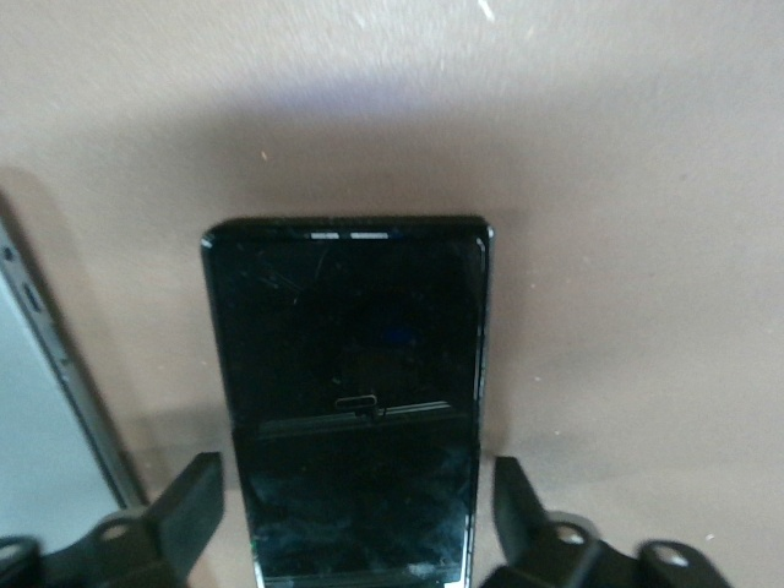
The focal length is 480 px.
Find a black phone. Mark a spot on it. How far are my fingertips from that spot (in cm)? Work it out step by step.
Where the fingertips would meet: pixel (363, 468), depth ≈ 16.4 cm
Black phone: pixel (349, 368), depth ≈ 12.1 cm
Ahead = object depth − fingertip depth = 12.1 − 16.4 = -4.3 cm
Right of the fingertips ≈ -0.1 cm
Down from the fingertips ≈ -4.1 cm
Distance = √(ahead² + right² + down²) = √((-4.3)² + (-0.1)² + (-4.1)²) = 5.9 cm
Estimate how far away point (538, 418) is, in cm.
14.1
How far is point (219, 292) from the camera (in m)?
0.113
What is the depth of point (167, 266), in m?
0.126
